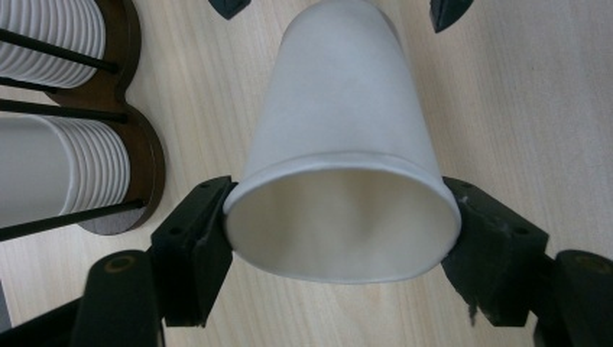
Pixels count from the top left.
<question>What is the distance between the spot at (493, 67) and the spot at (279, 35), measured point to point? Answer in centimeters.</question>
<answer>13.0 cm.</answer>
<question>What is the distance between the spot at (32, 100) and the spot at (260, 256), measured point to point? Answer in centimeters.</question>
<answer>30.6 cm.</answer>
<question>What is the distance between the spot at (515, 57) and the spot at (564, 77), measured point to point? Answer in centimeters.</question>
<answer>2.6 cm.</answer>
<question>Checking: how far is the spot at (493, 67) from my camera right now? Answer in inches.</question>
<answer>6.9 in.</answer>
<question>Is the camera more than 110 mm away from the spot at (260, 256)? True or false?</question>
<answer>False.</answer>
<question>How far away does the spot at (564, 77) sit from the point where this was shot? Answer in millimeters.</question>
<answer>165 mm.</answer>
